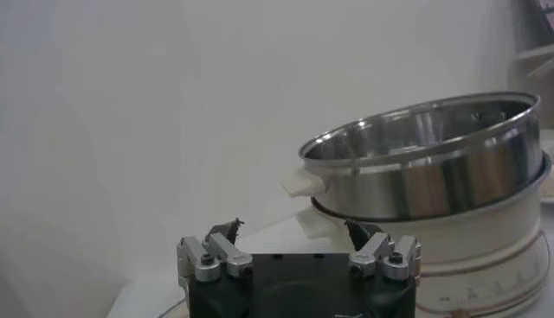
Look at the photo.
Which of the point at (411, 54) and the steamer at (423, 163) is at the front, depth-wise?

The steamer at (423, 163).

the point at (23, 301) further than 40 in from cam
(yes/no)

No.

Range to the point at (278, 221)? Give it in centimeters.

72.4 cm.

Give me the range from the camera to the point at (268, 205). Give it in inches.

28.1 in.

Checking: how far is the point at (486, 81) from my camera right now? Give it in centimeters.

88.6 cm.

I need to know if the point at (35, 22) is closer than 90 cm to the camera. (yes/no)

Yes.

